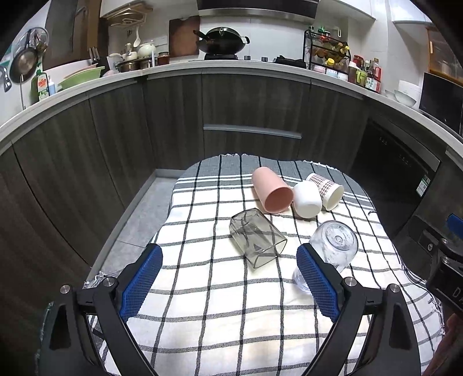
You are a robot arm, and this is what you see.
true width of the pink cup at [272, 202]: 0.068 metres
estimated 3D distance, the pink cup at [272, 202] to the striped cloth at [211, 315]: 0.272 metres
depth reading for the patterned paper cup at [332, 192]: 0.366 metres
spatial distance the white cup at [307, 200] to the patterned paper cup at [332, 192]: 0.075 metres
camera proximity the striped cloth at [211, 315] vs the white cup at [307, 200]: the striped cloth
